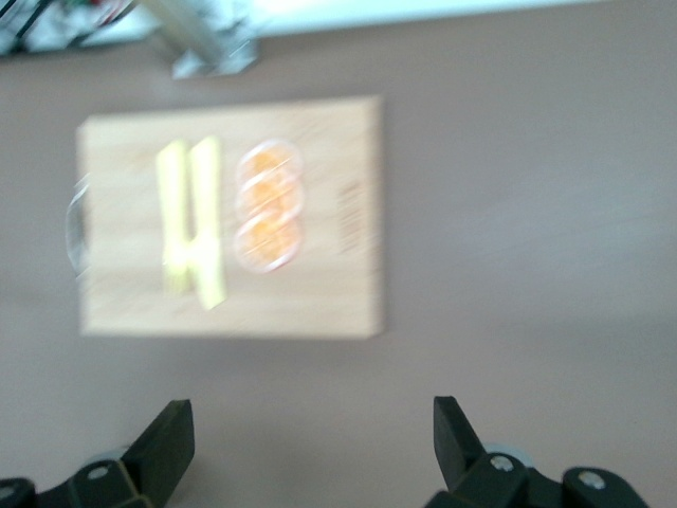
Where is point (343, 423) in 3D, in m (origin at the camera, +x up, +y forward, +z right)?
(-0.179, 0.434, 0.002)

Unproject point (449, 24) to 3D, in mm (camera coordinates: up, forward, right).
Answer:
(236, 415, 110)

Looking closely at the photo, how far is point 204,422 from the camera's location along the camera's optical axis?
0.45m

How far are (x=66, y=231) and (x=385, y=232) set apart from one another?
1.212 feet

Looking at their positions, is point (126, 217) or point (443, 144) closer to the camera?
point (443, 144)

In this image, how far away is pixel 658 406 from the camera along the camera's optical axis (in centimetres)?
38.8

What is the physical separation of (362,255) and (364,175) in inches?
3.21

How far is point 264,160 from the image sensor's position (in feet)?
1.39

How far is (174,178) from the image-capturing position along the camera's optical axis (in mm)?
435

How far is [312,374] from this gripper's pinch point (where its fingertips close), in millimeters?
283

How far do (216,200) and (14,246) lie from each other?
0.27 meters

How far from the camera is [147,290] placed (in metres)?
0.45

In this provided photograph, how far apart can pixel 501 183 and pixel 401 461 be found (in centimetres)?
30.4

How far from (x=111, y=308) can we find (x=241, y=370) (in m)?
0.16

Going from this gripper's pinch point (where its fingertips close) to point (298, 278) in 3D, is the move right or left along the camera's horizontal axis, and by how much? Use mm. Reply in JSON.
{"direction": "left", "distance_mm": 33}

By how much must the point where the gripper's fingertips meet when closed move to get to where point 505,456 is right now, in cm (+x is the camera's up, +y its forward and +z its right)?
(0.7, -5.8, 5.3)

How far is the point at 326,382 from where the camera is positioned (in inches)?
17.17

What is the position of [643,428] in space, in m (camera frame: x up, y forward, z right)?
(-0.166, 0.390, 0.291)

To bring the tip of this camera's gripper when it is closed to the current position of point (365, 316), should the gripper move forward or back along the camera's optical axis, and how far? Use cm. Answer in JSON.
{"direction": "forward", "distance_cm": 25.3}

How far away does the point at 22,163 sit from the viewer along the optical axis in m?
0.48

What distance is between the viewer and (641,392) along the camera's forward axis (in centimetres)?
39.0

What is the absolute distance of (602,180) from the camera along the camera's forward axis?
1.291ft

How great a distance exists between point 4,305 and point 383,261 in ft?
1.50

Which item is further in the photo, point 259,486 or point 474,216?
point 259,486
